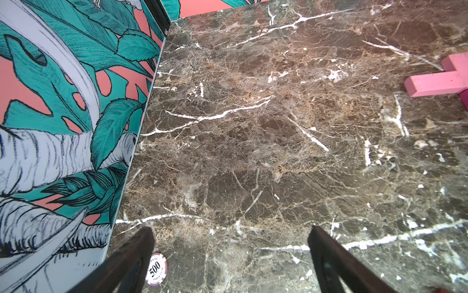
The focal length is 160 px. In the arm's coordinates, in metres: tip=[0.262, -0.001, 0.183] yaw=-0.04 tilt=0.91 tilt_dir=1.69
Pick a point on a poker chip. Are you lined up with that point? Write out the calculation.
Poker chip: at (156, 269)
Going straight down, the gripper lands at: (252, 226)
Gap right in the picture ~ -0.151 m
Gap up in the picture ~ -0.056 m
Picture right, in the arm's axes = (cos(yaw), sin(yaw)) = (cos(-0.04), sin(-0.04)) = (0.999, -0.040)
Picture up, in the arm's axes = (-sin(yaw), cos(yaw)) = (0.040, 0.999)
Move = gap right * picture right + gap up * picture up = -0.151 * (0.999, -0.040) + (-0.056) * (0.040, 0.999) = (-0.153, -0.050) m
Goal = tip + move = (0.262, -0.001) + (-0.153, -0.050) = (0.109, -0.051) m
Distance to move = sqrt((-0.153)**2 + (-0.050)**2) = 0.161 m
Lined up (within 0.02 m)? 0.161 >= 0.02, so no
